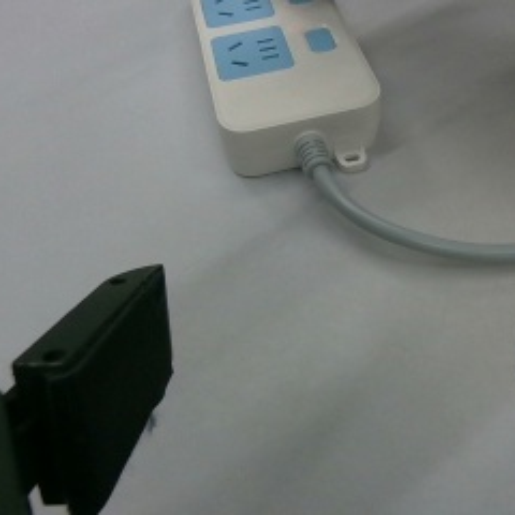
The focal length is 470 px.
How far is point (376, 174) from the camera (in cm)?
20.6
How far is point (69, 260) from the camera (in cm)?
19.2
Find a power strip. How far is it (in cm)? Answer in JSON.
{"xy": [290, 76], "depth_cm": 20.1}
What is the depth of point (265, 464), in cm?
14.6
